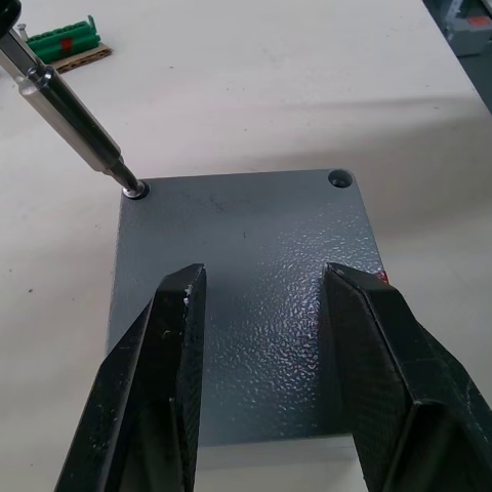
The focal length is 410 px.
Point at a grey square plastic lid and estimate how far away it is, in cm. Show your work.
Pixel: (263, 231)
Edge pixels: (238, 174), (252, 442)
Apparent size = sqrt((252 - 238)**2 + (442 - 174)**2) = 268 px
Real size ~ 7.2 cm
Distance = focal length * real size / apparent size = 410 * 7.2 / 268 = 11.0 cm
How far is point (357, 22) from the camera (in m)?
0.269
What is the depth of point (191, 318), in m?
0.075
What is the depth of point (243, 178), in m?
0.120
